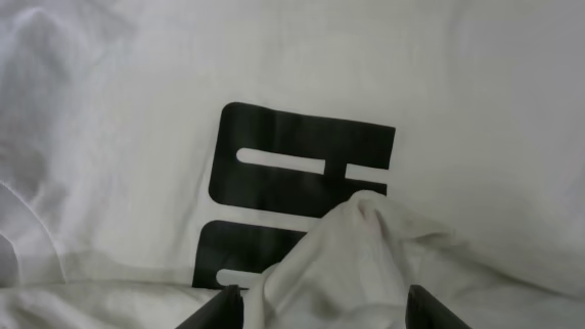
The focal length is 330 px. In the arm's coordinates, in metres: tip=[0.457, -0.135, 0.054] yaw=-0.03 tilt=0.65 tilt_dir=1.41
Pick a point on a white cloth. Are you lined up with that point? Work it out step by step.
White cloth: pixel (325, 300)
Going straight down, the gripper lands at: (313, 283)
Offset right in the image ≈ 0.005 m
Offset up in the image ≈ -0.008 m
Image right, in the arm's axes = (cos(yaw), sin(yaw)) = (cos(-0.03), sin(-0.03)) = (1.000, -0.030)
Image up, in the arm's axes = (-sin(yaw), cos(yaw)) = (0.030, 1.000)
Move = offset right × image right + offset up × image up = 0.005 × (1.000, -0.030) + (-0.008) × (0.030, 1.000) = (0.005, -0.008) m
Goal = tip + move = (0.457, -0.135) + (0.005, -0.008) = (0.462, -0.143) m
Length of the move = √(0.005² + (-0.008)²) = 0.009 m
Lined up (within 0.02 m)? 0.009 < 0.02, so yes
